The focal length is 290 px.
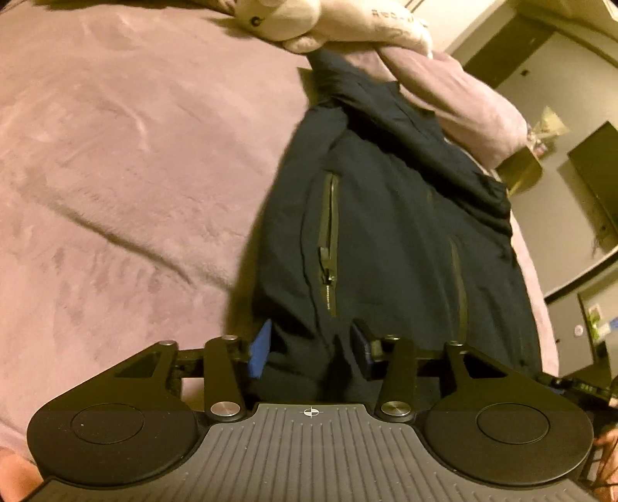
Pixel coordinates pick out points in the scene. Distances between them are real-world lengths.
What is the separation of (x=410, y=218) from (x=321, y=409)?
0.289 metres

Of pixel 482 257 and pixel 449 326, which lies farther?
pixel 482 257

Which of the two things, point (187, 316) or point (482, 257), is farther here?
point (482, 257)

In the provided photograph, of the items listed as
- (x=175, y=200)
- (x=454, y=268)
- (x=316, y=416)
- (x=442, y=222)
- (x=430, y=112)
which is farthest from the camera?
(x=430, y=112)

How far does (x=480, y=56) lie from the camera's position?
250.8 cm

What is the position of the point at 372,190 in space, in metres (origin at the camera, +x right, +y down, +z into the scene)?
(0.072, -0.072, 0.309)

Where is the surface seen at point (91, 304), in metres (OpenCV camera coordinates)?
(-0.137, 0.031, 0.145)

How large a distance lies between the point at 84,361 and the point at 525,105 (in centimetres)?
324.9

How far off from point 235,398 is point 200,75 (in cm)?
39.5

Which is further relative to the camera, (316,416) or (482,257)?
(482,257)

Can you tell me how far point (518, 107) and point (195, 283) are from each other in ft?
10.455

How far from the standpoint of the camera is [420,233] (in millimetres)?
311

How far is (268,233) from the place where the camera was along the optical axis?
0.201 m

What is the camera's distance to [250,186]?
0.262 metres

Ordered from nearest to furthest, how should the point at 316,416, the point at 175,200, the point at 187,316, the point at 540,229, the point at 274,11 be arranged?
the point at 316,416, the point at 187,316, the point at 175,200, the point at 274,11, the point at 540,229

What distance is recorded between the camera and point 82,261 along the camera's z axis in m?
0.152

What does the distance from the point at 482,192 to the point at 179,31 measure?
0.634 meters

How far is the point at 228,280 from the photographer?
8.14 inches

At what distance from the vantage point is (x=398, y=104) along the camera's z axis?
457mm

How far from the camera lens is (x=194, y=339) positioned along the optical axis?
0.176 m

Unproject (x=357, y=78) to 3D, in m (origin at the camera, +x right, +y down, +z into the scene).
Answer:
(0.085, -0.301, 0.421)

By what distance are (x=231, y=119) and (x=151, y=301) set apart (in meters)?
0.225

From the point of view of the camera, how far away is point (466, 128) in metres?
0.693
